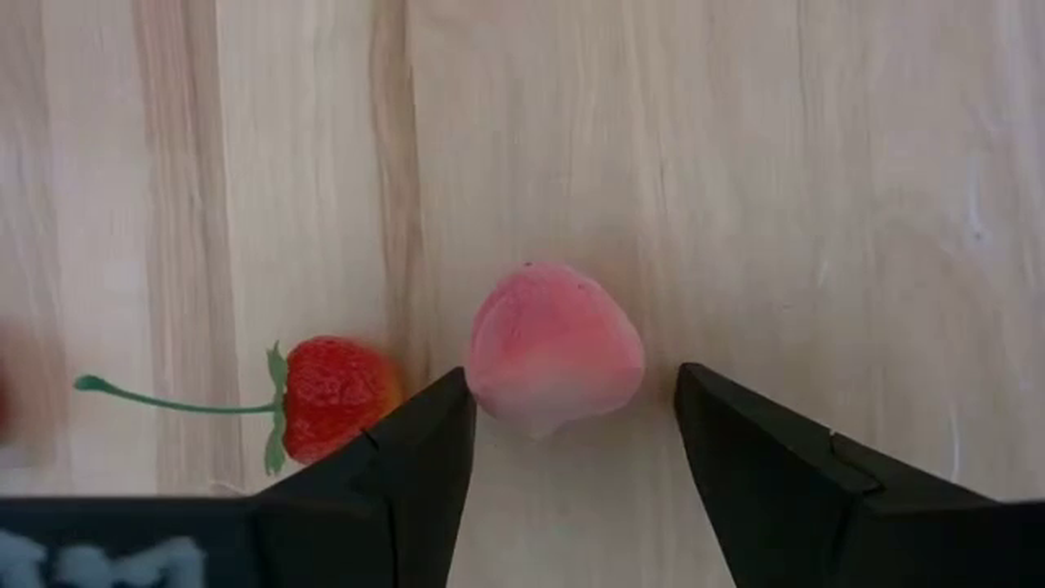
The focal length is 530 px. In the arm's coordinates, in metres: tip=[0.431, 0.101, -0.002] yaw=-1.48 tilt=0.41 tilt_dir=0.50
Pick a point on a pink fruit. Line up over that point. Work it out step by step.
Pink fruit: pixel (557, 365)
Spot straight below the gripper: (576, 386)
Error right in the picture ≈ -0.001 m
Error up in the picture ≈ 0.006 m
Picture right, in the arm's axes = (cos(yaw), sin(yaw)) = (cos(-1.48), sin(-1.48)) = (0.091, -0.996)
Picture up, in the arm's axes = (-sin(yaw), cos(yaw)) = (0.996, 0.091)
Move = error right * picture right + error up * picture up = -0.001 * (0.091, -0.996) + 0.006 * (0.996, 0.091) = (0.006, 0.002) m
Target = tip + move = (0.431, 0.101) + (0.006, 0.002) = (0.437, 0.103) m
Distance to move = sqrt(0.006^2 + 0.002^2) = 0.006 m
Lined up already (within 0.02 m)? 0.006 < 0.02, so yes
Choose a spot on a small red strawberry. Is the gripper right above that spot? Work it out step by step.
Small red strawberry: pixel (338, 391)
Spot straight below the gripper: (576, 386)
Error right in the picture ≈ -0.047 m
Error up in the picture ≈ -0.001 m
Picture right, in the arm's axes = (cos(yaw), sin(yaw)) = (cos(-1.48), sin(-1.48)) = (0.091, -0.996)
Picture up, in the arm's axes = (-sin(yaw), cos(yaw)) = (0.996, 0.091)
Move = error right * picture right + error up * picture up = -0.047 * (0.091, -0.996) + (-0.001) * (0.996, 0.091) = (-0.005, 0.047) m
Target = tip + move = (0.431, 0.101) + (-0.005, 0.047) = (0.426, 0.148) m
Distance to move = sqrt((-0.005)^2 + 0.047^2) = 0.047 m
Lined up (within 0.02 m)? 0.047 >= 0.02, so no
